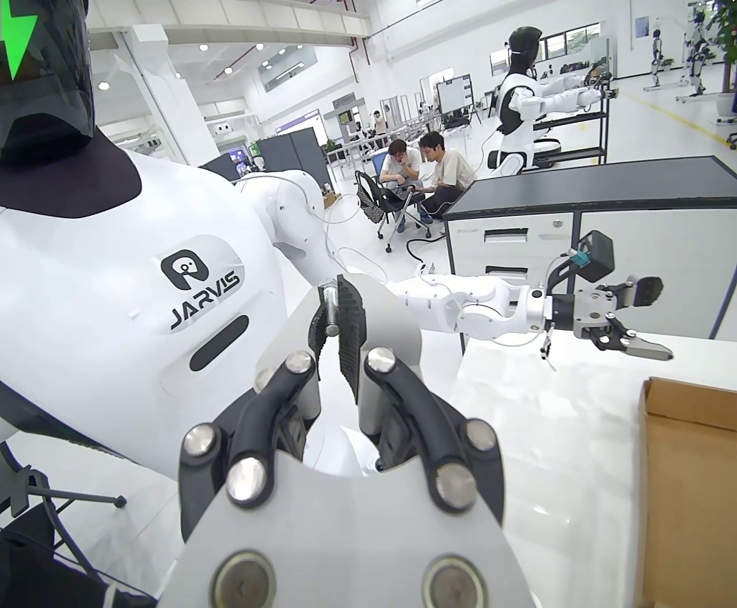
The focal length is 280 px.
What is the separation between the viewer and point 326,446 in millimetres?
457

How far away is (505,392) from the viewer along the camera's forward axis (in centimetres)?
54.1

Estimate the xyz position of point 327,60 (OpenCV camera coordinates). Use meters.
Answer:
(-0.643, -5.293, 6.123)

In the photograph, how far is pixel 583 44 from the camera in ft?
14.919

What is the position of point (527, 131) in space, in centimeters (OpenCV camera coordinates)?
(139.9, -131.4, 215.8)

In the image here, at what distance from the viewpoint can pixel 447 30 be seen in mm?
5400

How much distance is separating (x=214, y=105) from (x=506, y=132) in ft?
19.858

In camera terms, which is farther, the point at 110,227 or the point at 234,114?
the point at 234,114

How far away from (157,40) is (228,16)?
4.834ft

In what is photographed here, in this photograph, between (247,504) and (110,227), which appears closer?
(247,504)

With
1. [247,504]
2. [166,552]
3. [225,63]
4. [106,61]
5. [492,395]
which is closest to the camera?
[247,504]

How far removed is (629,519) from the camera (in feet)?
1.057

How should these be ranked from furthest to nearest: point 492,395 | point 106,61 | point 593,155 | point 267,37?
point 267,37 > point 106,61 > point 593,155 > point 492,395

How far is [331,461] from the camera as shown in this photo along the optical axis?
43.9cm

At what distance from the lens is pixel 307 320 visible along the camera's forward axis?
4.30 inches

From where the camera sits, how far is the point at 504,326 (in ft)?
1.450

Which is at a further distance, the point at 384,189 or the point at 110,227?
the point at 384,189

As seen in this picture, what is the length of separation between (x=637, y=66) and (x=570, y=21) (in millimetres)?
1464

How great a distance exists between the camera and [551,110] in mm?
1635

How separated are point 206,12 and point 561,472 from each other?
249.44 inches

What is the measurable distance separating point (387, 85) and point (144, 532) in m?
8.280

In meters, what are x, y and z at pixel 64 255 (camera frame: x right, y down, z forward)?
(-0.214, -0.028, 0.195)

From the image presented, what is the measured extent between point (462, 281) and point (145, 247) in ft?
1.470
